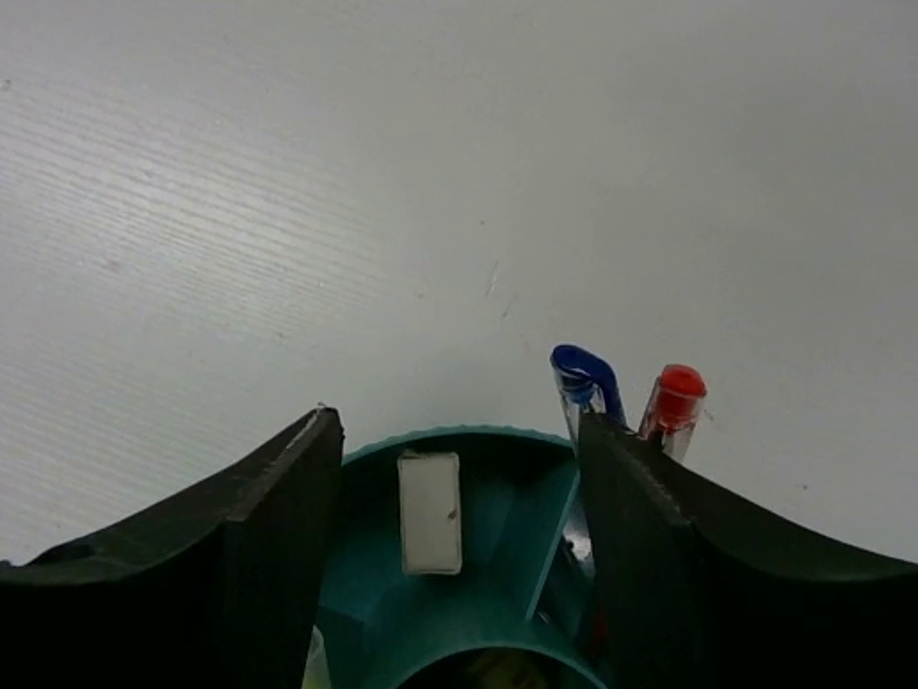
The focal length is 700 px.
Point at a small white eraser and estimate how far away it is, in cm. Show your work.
Position in the image: (429, 478)
Opposite edges: (427, 455), (433, 572)
Size in the image = √((433 − 427)² + (572 − 455)²) = 117 px
Physical size ≈ 2.9 cm
Distance from the camera = focal length × physical size / size in the image = 700 × 2.9 / 117 = 17.4 cm
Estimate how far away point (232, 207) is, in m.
0.268
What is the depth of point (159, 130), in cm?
27.0
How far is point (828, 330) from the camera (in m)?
0.282
